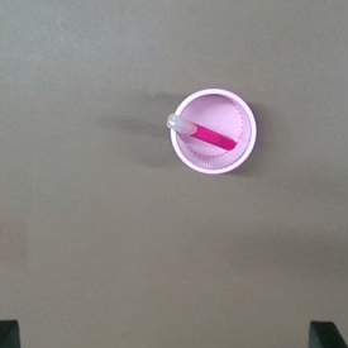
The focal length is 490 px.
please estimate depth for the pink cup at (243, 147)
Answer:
The distance between the lens and the pink cup at (243, 147) is 54.3cm.
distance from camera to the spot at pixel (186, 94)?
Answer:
The camera sees the spot at pixel (186, 94) at a depth of 60.7cm.
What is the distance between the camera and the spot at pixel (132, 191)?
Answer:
In camera coordinates, the spot at pixel (132, 191) has a depth of 62.9cm.
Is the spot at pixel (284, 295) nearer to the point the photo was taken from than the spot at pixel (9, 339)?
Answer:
no
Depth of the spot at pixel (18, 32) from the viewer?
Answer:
The estimated depth of the spot at pixel (18, 32) from the camera is 60.4cm.
